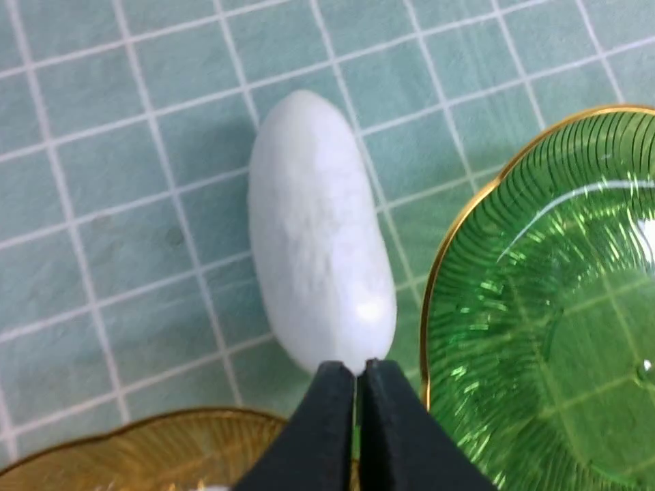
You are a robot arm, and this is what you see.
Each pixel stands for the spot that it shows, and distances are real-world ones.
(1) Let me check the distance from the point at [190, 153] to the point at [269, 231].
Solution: 0.075 m.
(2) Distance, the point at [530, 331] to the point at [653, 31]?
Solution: 0.185 m.
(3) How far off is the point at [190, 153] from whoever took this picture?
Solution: 0.301 m.
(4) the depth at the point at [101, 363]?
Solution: 0.278 m.
